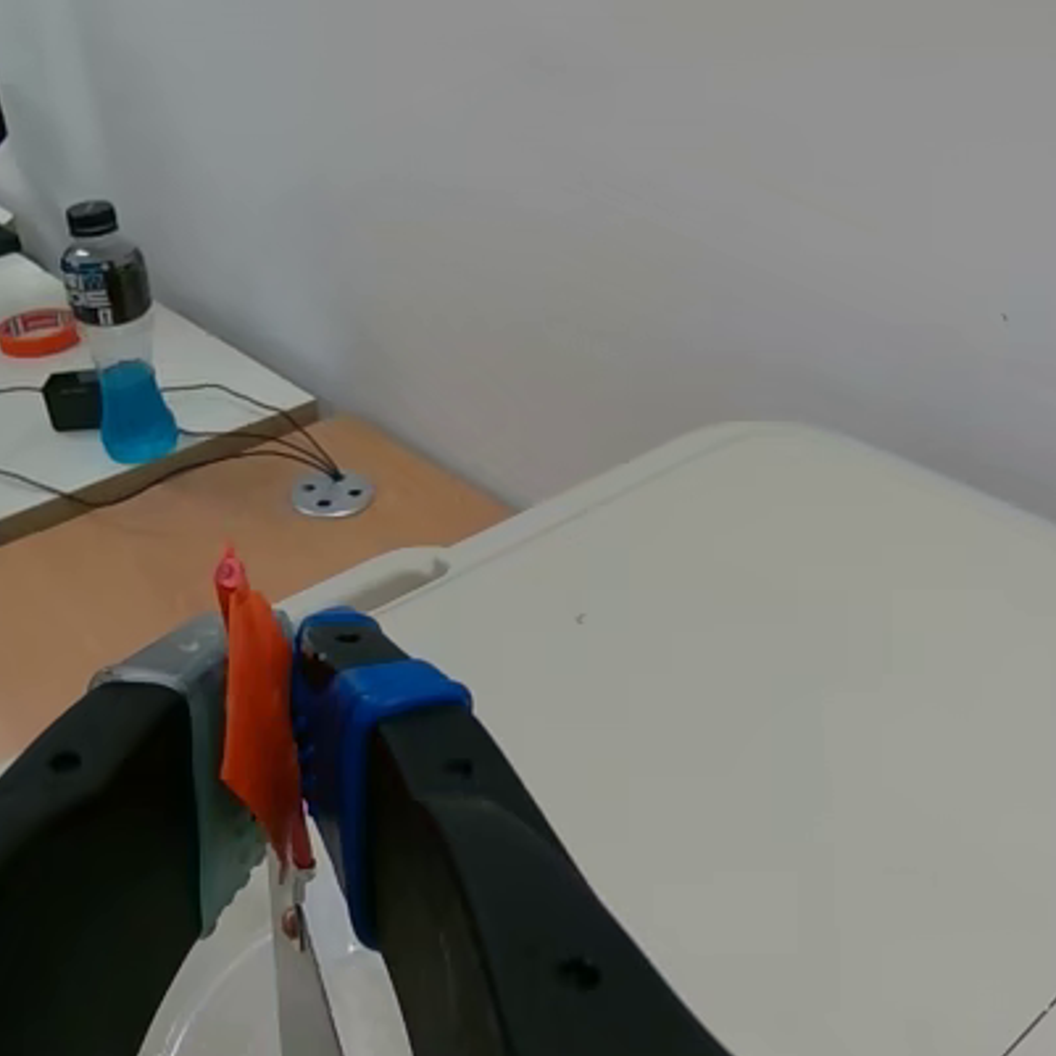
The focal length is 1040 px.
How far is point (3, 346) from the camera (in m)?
1.119
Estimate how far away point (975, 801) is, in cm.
33.9
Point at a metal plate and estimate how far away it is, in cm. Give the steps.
Position in the image: (319, 499)
Edges: (293, 495), (372, 495)
Apparent size = 372 − 293 = 79 px
Real size ≈ 6.8 cm
Depth = focal length × real size ÷ apparent size = 1040 × 6.8 ÷ 79 = 89.5 cm
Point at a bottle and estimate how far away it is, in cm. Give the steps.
Position in the image: (104, 269)
Edges: (89, 204), (146, 458)
Apparent size = √((146 − 89)² + (458 − 204)²) = 260 px
Real size ≈ 22.0 cm
Depth = focal length × real size ÷ apparent size = 1040 × 22.0 ÷ 260 = 88.0 cm
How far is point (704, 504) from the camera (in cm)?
47.5
